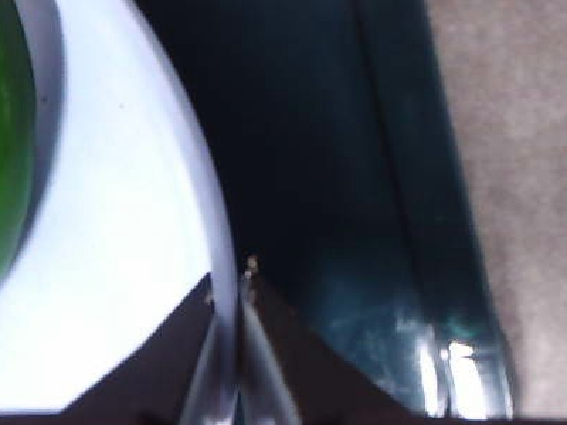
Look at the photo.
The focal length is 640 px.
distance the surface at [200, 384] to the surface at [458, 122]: 0.076 meters.
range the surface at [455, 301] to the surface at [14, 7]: 0.112 meters.
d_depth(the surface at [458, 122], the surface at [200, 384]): 0.038 meters.
